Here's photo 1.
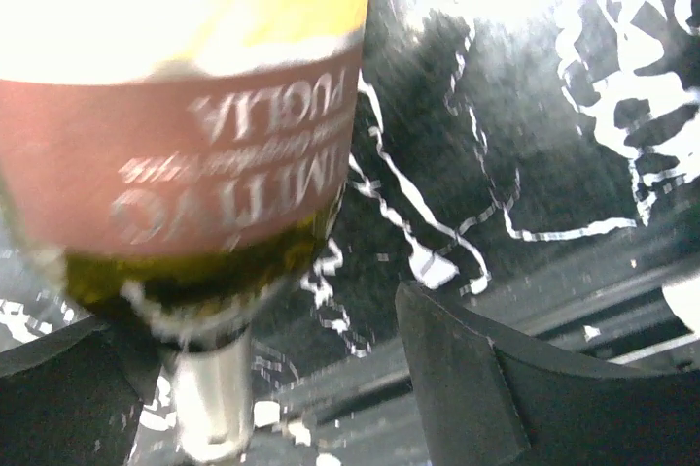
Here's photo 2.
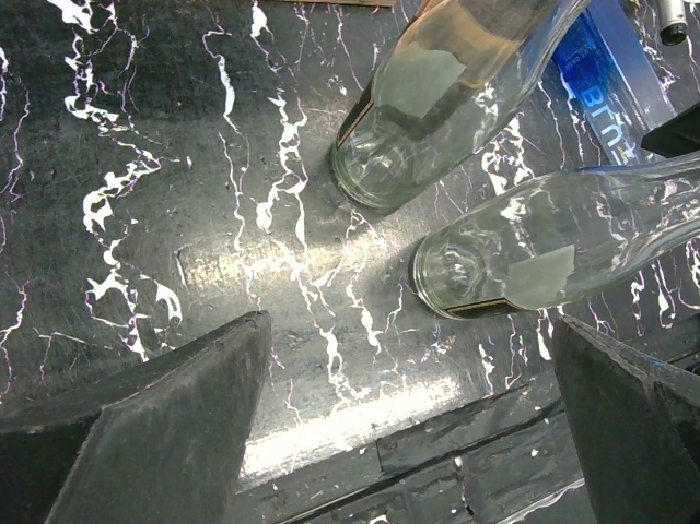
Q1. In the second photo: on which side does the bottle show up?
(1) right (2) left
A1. (1)

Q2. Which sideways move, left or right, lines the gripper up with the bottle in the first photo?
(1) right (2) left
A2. (2)

